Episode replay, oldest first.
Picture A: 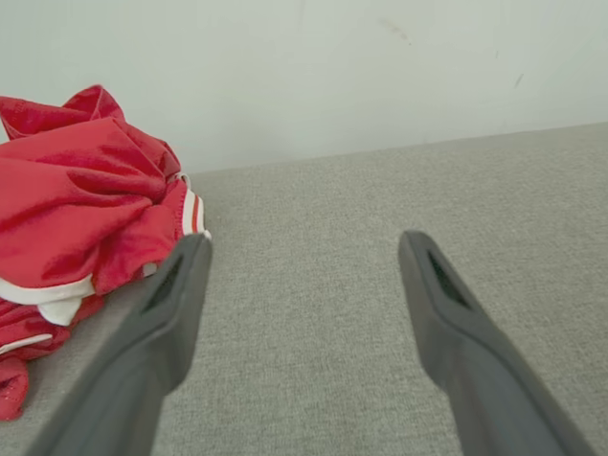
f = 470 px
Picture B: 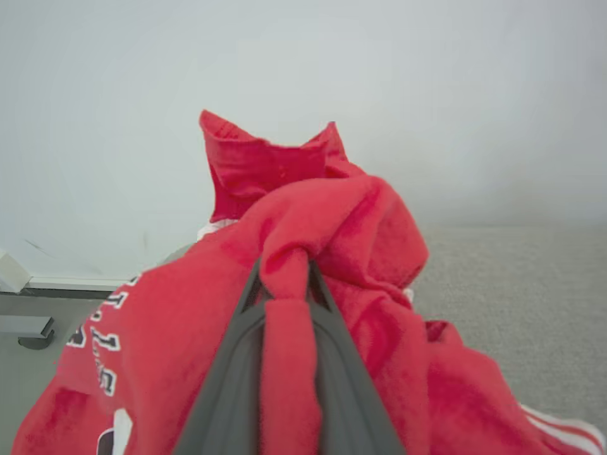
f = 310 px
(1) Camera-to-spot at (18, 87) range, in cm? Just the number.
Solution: 39.0
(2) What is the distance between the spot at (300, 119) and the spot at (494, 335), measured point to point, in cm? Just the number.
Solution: 31.1
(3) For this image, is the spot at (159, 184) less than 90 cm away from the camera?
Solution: yes
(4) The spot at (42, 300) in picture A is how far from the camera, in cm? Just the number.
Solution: 22.8
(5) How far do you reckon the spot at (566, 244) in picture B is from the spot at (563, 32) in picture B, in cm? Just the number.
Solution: 22.5
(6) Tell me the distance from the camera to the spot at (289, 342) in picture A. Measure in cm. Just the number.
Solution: 24.6
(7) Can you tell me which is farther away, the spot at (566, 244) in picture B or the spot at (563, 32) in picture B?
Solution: spot at (563, 32) in picture B
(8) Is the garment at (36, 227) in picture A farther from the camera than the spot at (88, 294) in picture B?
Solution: no
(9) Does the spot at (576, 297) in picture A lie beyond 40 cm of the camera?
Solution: no
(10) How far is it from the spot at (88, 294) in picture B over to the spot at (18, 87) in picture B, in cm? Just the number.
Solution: 49.8
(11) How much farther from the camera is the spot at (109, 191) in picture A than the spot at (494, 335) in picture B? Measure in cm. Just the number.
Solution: 10.4
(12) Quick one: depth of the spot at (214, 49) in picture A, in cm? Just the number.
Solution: 57.0
